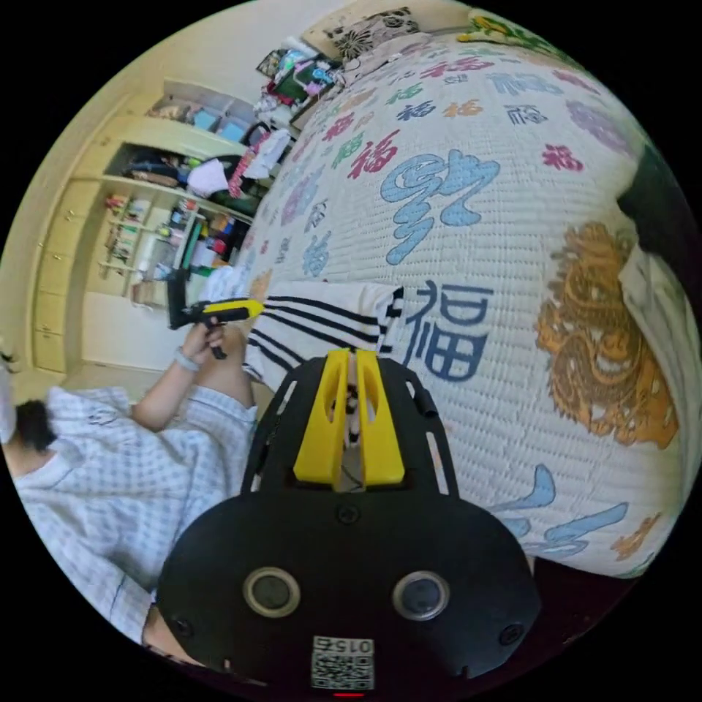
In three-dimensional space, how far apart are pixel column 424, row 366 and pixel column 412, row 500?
Estimated: 15.5 cm.
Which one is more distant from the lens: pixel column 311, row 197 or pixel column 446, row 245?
The more distant is pixel column 311, row 197.
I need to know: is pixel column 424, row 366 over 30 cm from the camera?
no
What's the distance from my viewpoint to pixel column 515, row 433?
It's 12.4 cm away.
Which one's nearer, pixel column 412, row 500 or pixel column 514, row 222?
That's pixel column 412, row 500.
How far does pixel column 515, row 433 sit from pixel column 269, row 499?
Estimated: 17.0 cm.
